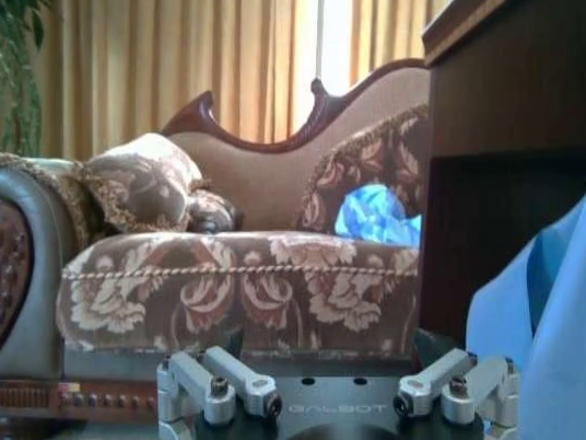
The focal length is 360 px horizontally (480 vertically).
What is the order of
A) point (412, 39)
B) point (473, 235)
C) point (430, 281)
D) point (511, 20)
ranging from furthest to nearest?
1. point (412, 39)
2. point (430, 281)
3. point (473, 235)
4. point (511, 20)

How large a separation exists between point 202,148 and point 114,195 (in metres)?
0.796

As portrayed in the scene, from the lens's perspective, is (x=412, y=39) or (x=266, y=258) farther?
(x=412, y=39)

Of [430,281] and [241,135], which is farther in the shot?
[241,135]

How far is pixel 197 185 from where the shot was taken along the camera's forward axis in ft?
5.403

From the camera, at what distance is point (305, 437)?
11.6 cm

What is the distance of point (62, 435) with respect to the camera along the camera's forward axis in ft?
3.564

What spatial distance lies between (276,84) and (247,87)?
0.196 metres

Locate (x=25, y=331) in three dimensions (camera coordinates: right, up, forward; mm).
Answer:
(-732, -228, 993)

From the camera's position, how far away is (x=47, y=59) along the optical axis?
8.018ft

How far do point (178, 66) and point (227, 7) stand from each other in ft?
1.477

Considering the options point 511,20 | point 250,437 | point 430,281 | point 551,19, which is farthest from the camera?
point 430,281

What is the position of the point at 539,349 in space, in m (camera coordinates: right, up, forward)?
(0.160, -0.063, 0.223)

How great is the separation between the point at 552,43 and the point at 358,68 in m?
2.151

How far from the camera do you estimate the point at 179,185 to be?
1.284 meters

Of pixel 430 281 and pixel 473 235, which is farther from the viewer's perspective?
pixel 430 281

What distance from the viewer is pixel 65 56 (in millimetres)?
2456

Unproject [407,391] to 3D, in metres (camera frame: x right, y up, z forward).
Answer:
(0.040, -0.045, 0.124)

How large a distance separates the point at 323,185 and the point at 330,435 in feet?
4.683

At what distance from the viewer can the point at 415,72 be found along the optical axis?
185.8cm

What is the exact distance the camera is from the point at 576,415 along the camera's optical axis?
0.220m

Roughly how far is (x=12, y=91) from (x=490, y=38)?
2820 mm

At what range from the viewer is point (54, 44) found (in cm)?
244.1
